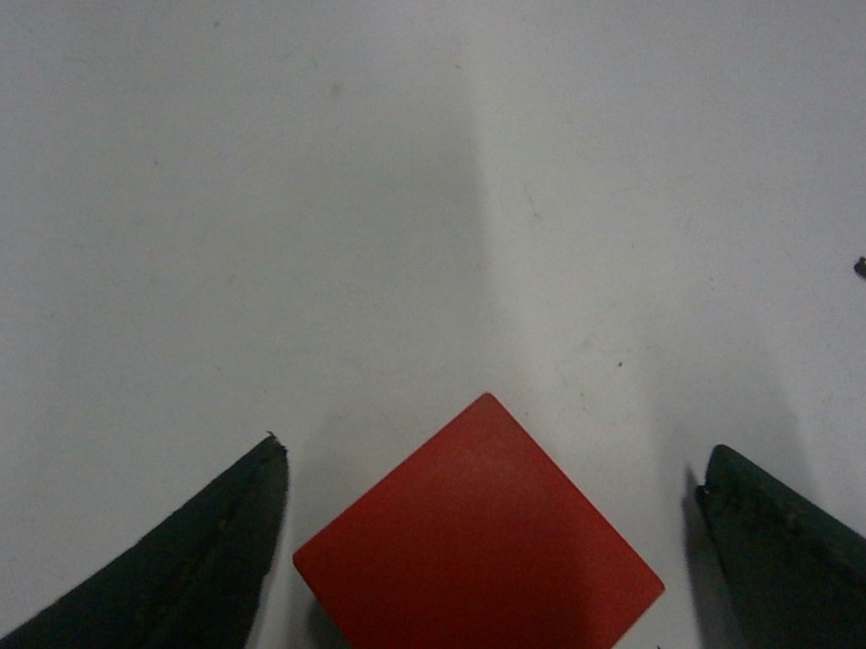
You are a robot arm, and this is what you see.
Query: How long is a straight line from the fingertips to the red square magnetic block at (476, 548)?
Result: 2.4 centimeters
